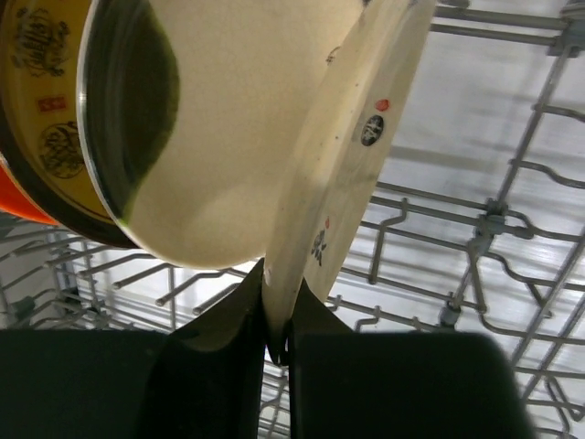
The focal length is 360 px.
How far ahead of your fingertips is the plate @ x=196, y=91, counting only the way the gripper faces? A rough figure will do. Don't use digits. five centimetres
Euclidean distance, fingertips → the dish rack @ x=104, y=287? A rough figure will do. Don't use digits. twenty-eight centimetres
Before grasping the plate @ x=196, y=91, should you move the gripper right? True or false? false
